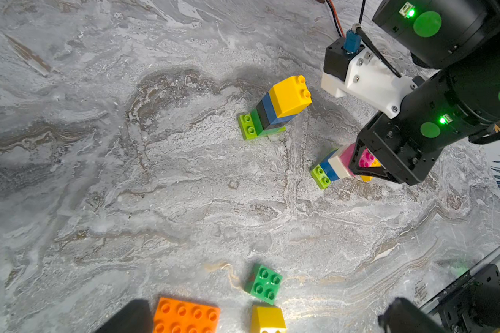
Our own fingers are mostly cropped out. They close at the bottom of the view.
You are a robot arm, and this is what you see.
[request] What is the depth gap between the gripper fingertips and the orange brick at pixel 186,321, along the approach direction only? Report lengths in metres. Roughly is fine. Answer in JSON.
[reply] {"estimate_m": 0.10}
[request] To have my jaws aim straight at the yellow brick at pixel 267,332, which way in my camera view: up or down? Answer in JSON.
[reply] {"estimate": "down"}
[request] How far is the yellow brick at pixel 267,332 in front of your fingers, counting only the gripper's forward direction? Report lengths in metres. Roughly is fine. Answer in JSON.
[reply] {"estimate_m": 0.11}
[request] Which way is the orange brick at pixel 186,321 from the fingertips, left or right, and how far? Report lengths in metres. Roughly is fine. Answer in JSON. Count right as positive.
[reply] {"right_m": -0.08}
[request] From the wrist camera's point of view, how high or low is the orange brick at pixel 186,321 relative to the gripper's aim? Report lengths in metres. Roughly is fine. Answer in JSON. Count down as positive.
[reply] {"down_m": 0.15}
